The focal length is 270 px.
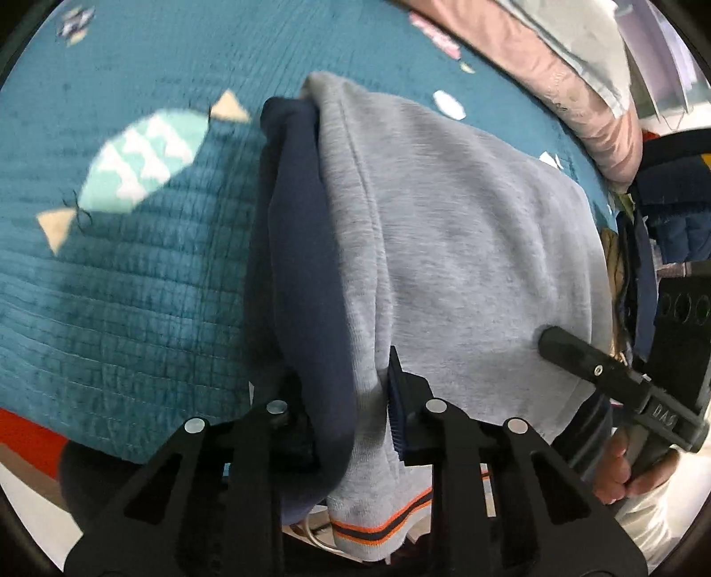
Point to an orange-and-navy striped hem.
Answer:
(379,531)

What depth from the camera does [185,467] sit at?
0.05 m

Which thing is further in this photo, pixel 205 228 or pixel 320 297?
pixel 205 228

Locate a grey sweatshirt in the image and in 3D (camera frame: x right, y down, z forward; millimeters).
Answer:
(467, 248), at (61, -23, 144)

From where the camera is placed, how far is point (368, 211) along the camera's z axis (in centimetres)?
11.7

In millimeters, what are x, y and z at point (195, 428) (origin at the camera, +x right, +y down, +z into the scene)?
(-50, 43, 64)

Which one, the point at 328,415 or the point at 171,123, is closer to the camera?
the point at 328,415

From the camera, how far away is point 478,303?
0.14 metres

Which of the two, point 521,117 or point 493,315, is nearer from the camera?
point 493,315

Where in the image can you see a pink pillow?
(577, 89)

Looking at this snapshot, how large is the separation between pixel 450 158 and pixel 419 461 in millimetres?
161

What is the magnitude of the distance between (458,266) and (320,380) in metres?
0.10

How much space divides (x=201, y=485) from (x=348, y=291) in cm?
8.7

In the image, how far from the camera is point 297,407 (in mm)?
84

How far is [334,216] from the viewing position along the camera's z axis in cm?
11.3

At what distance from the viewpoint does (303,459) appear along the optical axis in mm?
67

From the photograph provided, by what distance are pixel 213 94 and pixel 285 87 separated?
0.06 m

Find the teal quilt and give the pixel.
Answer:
(133, 310)

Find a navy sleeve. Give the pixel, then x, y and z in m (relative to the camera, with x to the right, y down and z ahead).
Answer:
(302,248), at (-0.021, -0.015, 0.099)

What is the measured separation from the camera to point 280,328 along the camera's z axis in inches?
3.67

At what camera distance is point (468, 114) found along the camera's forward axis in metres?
0.24

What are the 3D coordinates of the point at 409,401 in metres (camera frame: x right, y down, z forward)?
(0.017, 0.039, 0.087)
